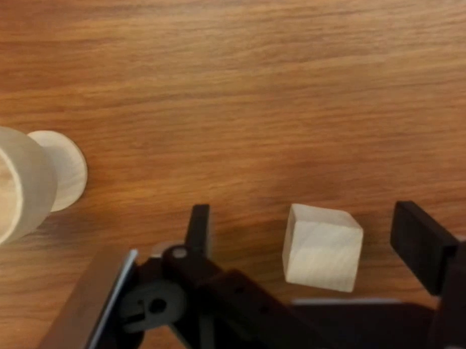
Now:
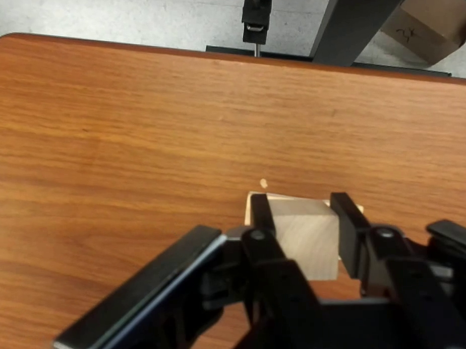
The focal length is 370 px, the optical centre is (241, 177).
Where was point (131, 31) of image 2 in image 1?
out of view
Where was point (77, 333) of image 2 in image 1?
on the gripper
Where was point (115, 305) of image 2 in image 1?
on the gripper
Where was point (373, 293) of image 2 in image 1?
on the gripper
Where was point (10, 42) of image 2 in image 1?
out of view
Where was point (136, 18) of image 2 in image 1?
out of view
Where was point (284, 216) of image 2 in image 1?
moved
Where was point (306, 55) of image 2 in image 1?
out of view
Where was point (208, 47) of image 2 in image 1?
out of view
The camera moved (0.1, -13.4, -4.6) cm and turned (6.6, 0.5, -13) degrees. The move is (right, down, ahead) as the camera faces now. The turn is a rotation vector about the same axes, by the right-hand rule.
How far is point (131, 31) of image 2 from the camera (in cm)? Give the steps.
In image 1: out of view, so can't triangulate
Depth ≈ 96.8 cm
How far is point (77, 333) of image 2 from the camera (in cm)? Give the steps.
In image 1: it moves with the camera, so can't triangulate
Depth ≈ 8.3 cm
